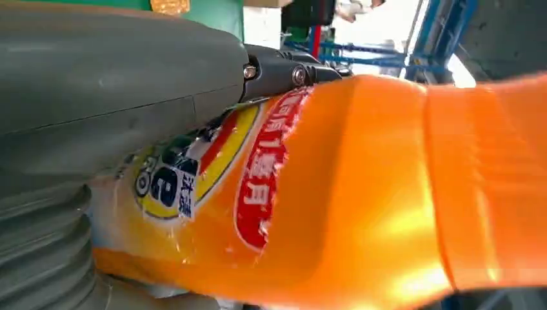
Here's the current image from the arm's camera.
- the spot at (179, 13) depth (from camera): 0.51 meters
